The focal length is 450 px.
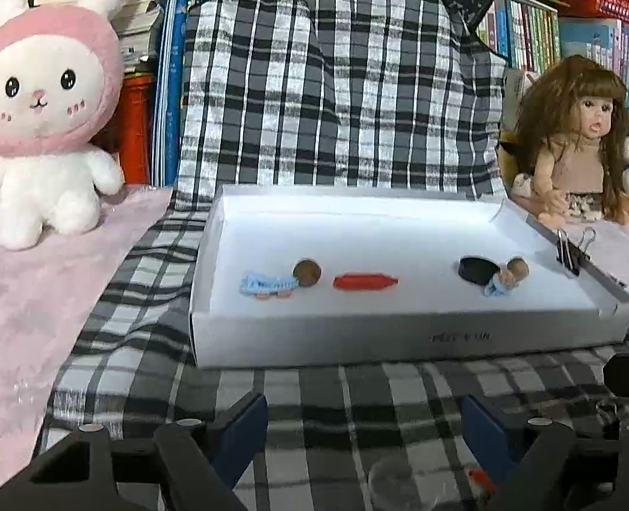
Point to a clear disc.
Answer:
[401, 485]

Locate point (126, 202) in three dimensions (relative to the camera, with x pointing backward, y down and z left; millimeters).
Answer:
(-481, -63, 215)

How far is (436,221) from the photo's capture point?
17.66 inches

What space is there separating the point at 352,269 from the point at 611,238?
363mm

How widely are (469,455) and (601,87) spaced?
496 millimetres

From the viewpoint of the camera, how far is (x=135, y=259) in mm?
338

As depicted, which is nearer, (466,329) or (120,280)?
(466,329)

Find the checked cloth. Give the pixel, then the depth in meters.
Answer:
(311, 407), 0.211 meters

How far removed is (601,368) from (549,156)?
35.6 cm

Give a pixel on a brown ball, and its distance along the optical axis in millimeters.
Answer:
[306, 272], 314 millimeters

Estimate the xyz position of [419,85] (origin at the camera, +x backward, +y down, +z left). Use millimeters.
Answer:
(-505, -207, -121)

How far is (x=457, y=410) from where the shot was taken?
20.9 centimetres

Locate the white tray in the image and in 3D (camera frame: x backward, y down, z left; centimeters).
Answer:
(401, 334), at (-23.9, 4.3, -4.7)

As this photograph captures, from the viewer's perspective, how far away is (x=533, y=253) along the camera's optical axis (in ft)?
1.275

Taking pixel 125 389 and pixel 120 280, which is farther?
pixel 120 280

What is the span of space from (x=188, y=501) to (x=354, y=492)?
4.98 inches

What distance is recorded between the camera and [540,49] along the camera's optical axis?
591 mm

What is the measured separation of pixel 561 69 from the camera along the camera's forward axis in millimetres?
472

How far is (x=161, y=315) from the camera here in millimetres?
264

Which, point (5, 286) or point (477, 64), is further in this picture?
point (477, 64)

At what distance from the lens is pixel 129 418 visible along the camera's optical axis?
0.190m

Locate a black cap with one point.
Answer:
(477, 269)
